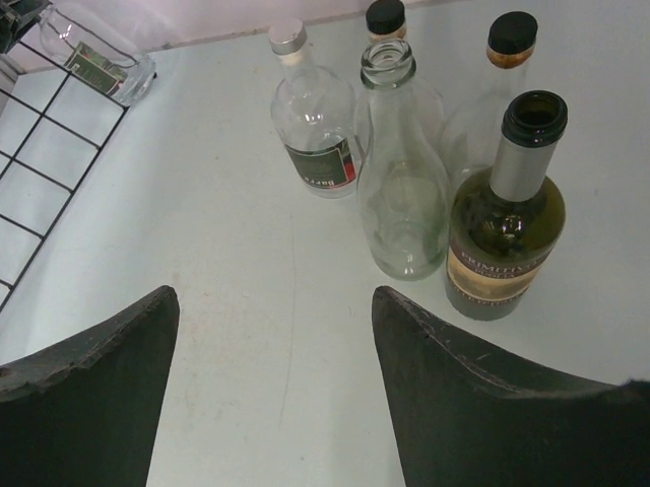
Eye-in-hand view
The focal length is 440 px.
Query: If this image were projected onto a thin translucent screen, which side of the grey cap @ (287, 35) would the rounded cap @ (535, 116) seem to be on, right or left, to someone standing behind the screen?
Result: left
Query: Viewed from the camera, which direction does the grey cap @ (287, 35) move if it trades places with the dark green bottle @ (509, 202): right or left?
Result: right
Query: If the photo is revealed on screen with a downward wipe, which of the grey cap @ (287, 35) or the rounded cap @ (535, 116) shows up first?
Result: the grey cap
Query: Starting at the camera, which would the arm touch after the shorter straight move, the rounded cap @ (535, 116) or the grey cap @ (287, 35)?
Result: the rounded cap
